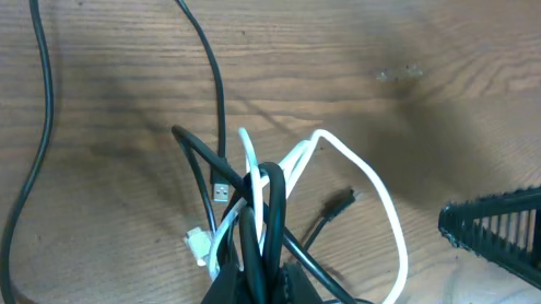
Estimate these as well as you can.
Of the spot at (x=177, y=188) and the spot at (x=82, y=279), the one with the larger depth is the spot at (x=177, y=188).
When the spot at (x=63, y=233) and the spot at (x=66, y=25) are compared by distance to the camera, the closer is the spot at (x=63, y=233).
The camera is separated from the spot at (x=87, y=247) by 23.0 centimeters.
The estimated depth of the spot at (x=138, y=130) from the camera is 27.0 centimeters.
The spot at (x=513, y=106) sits 52.9 centimeters from the camera.
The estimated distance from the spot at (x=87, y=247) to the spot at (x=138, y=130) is 9.1 centimeters.
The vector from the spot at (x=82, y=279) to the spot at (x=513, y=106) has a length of 58.9 centimeters.
